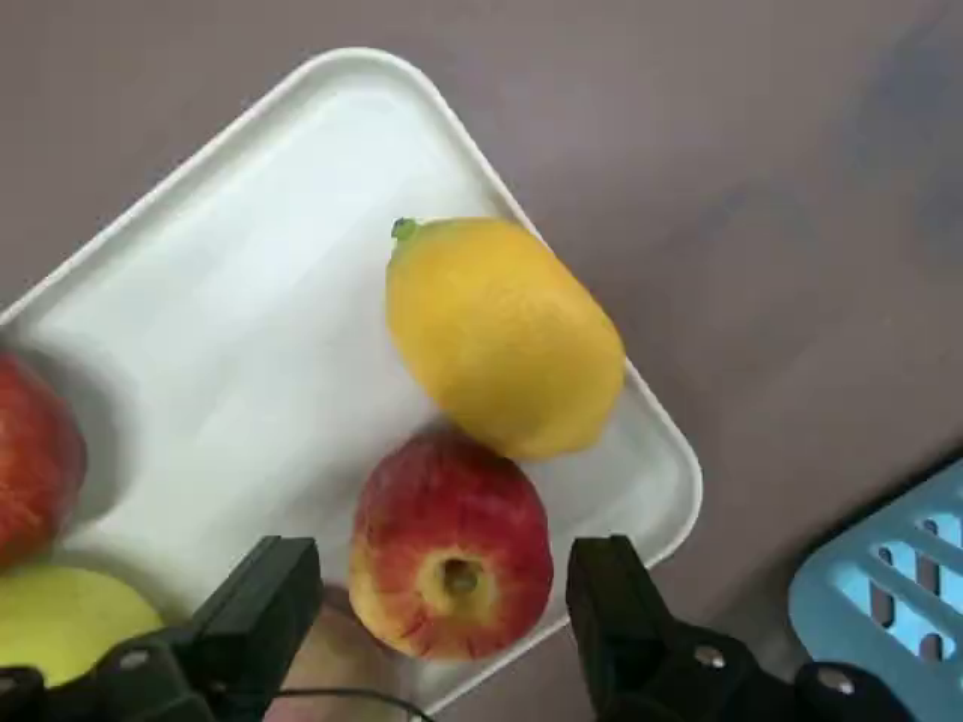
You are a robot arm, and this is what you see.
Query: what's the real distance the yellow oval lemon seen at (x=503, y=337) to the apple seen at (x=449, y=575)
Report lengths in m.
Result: about 0.079 m
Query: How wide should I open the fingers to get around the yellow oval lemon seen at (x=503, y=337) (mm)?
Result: about 55 mm
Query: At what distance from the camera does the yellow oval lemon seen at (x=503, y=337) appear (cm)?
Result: about 16.1 cm
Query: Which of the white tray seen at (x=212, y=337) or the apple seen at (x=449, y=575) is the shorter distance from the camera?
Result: the apple
